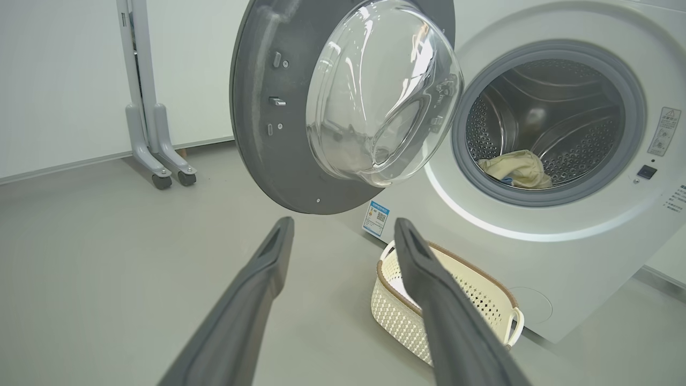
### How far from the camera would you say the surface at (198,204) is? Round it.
About 0.87 m

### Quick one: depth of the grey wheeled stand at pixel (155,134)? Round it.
About 0.94 m

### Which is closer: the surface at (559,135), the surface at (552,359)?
The surface at (552,359)

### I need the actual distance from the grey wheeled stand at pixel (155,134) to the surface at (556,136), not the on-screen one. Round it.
About 1.36 m

